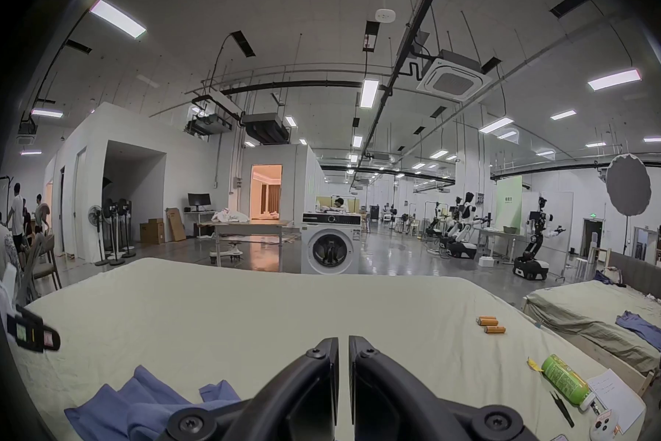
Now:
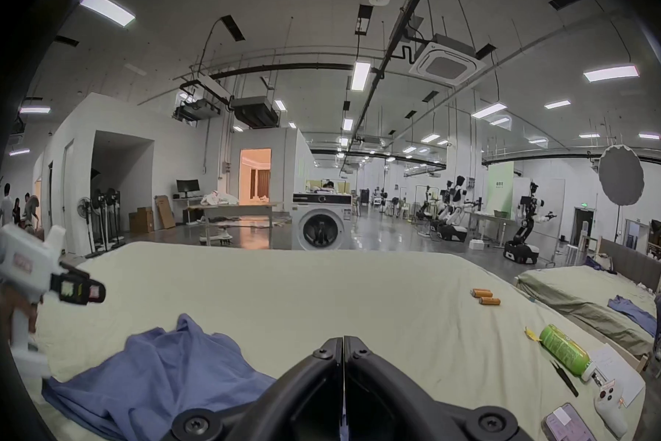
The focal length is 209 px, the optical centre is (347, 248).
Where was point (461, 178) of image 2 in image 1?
[470, 195]
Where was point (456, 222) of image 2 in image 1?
[466, 239]
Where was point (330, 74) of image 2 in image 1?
[339, 91]
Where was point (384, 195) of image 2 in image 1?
[393, 211]
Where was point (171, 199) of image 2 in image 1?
[182, 212]
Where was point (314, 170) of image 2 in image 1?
[324, 186]
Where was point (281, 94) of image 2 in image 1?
[291, 110]
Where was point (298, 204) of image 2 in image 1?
[307, 224]
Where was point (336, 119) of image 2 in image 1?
[346, 136]
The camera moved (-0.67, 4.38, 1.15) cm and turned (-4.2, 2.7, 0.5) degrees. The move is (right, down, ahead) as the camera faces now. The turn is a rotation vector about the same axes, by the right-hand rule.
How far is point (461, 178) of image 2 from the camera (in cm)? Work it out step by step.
Match in image 1: (470, 195)
Lens distortion: too large to triangulate
Estimated depth ≈ 433.6 cm
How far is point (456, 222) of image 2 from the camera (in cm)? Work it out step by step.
Match in image 1: (466, 239)
Lens distortion: too large to triangulate
Estimated depth ≈ 483.2 cm
